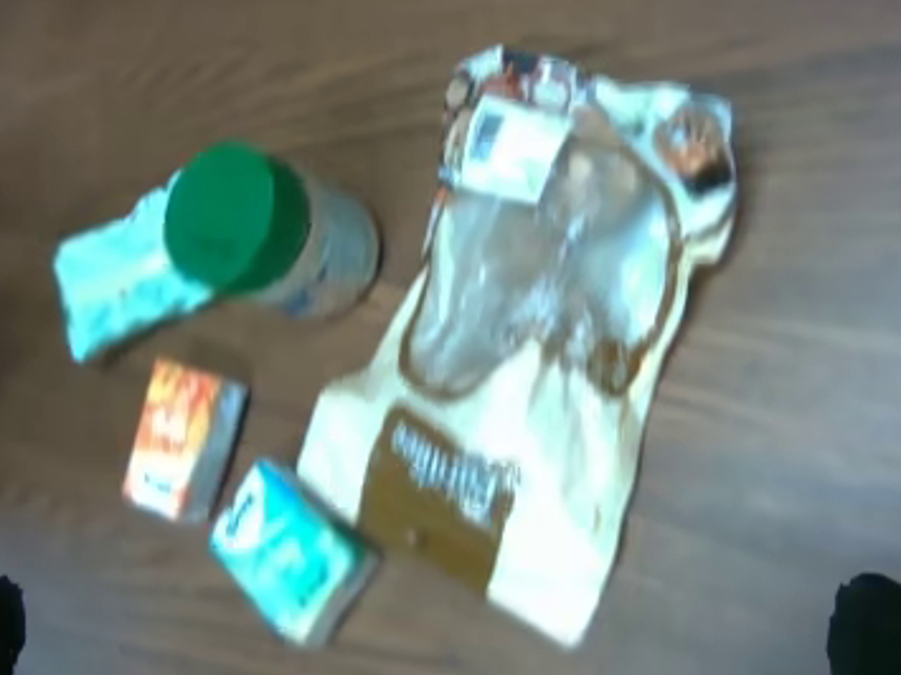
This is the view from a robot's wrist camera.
### Judging by the camera image, is 'the gripper is not to the right of the teal packet at (298, 557)' true or false?
false

### After a quarter turn to the left, which edge would the teal packet at (298, 557) be closer to, the bottom or top?
bottom

### Scanning the photo from top to bottom, which of the green-lidded jar at (270, 234) or the teal packet at (298, 557) would you reach first?
the green-lidded jar

